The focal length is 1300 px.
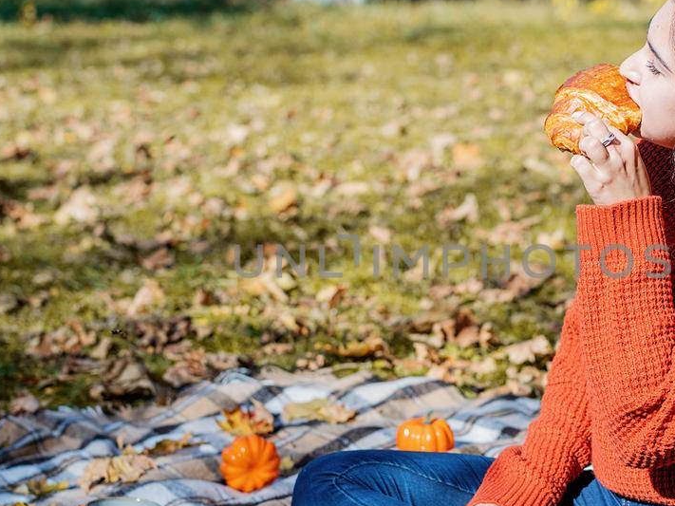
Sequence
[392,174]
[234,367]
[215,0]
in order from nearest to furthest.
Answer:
1. [234,367]
2. [392,174]
3. [215,0]

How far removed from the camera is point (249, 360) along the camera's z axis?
5.02m

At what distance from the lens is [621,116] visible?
2.62 m

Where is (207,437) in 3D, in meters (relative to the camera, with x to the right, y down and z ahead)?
(-0.42, 0.60, 4.29)

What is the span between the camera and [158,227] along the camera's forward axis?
6.68 m

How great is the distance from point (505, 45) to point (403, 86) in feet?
7.04

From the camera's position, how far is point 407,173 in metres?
7.40

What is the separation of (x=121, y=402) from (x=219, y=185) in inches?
108

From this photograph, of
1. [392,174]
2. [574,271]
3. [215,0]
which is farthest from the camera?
[215,0]

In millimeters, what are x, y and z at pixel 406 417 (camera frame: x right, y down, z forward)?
(233, 550, 4338)

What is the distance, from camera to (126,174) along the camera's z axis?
25.2 ft

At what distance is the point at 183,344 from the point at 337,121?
3.78 metres

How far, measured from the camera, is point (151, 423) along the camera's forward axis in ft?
14.6

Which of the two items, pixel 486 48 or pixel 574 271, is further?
pixel 486 48

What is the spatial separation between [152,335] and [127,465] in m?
1.32

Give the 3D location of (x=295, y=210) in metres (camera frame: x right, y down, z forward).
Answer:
(-0.21, -0.22, 6.82)

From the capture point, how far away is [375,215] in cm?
668

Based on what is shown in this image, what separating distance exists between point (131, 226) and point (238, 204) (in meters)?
0.59

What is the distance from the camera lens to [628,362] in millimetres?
2426

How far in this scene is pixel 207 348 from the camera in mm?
5191

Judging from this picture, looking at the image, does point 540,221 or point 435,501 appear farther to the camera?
point 540,221

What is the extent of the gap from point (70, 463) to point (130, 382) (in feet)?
2.08

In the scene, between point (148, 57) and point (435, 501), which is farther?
point (148, 57)
